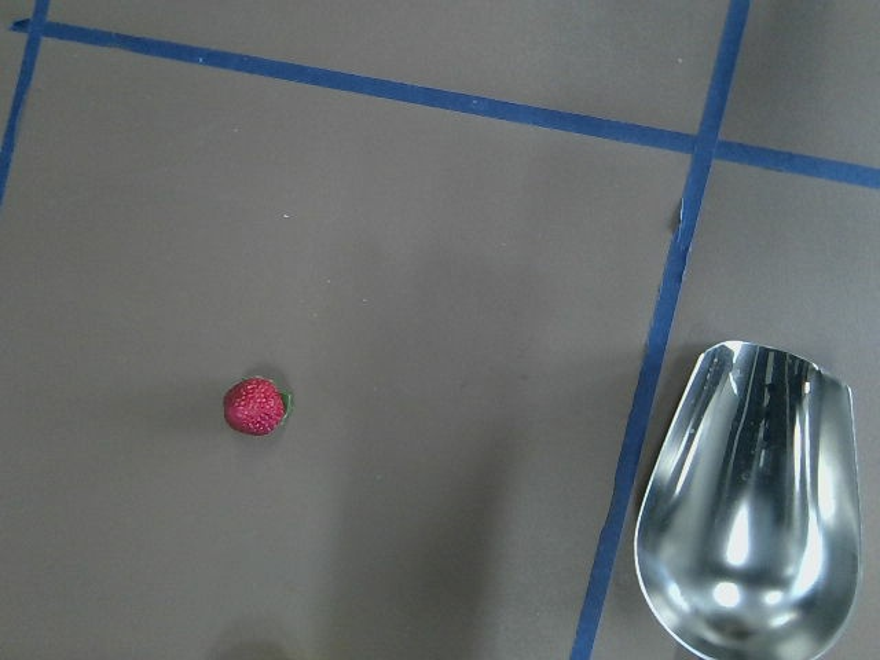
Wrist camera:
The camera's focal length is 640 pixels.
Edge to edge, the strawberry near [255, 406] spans 3.2 cm.
